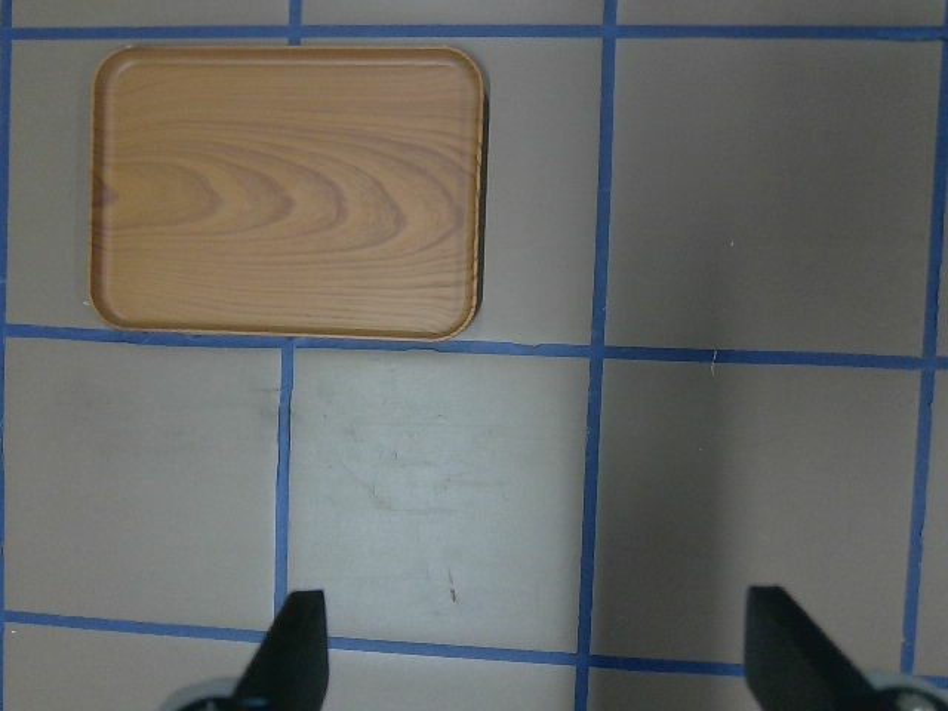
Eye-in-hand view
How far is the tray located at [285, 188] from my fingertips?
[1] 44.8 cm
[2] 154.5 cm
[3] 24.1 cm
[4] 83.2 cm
1
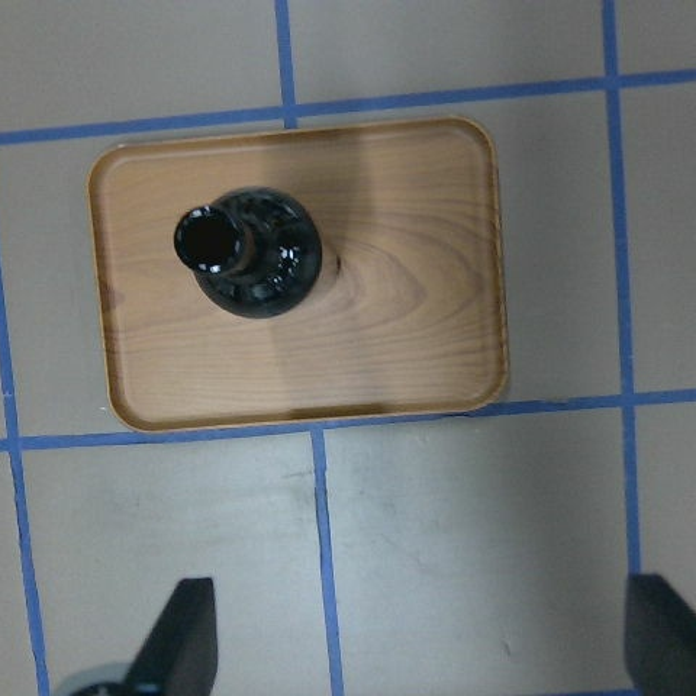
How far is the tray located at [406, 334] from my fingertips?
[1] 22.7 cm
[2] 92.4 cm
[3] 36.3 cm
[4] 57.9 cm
3
